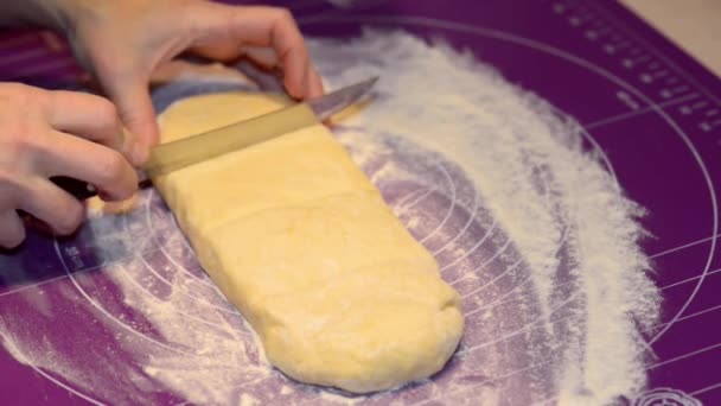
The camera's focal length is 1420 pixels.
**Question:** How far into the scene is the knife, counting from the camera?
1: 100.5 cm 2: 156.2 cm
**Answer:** 1

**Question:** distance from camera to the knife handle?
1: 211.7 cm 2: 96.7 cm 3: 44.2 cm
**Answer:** 2

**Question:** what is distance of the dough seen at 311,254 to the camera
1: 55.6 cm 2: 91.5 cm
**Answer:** 2

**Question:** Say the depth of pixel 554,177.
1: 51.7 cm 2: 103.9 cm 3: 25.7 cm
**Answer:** 2

